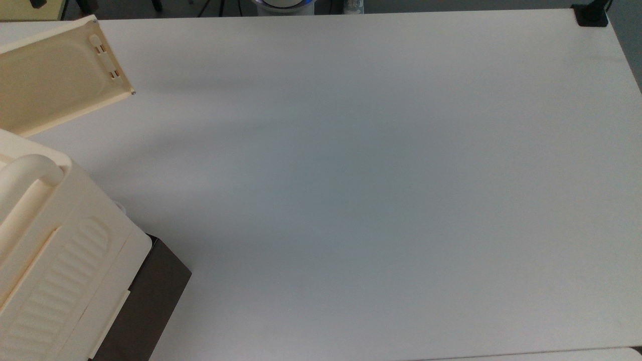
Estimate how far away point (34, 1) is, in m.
0.59
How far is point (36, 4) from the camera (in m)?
0.60
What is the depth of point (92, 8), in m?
0.59
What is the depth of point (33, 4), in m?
0.60
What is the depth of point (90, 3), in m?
0.58
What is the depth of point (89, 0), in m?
0.58
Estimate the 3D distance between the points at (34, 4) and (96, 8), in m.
0.08
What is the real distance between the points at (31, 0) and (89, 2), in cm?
8.4
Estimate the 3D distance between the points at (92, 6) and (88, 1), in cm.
0.7
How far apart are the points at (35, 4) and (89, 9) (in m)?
0.08
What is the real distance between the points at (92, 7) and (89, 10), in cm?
0.7
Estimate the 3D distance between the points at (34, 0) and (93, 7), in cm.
8.4
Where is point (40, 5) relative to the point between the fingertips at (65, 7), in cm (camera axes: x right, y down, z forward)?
-3.5, -0.3, 0.2
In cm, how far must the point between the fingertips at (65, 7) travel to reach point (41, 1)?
3.5
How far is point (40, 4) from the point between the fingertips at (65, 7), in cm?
3.6
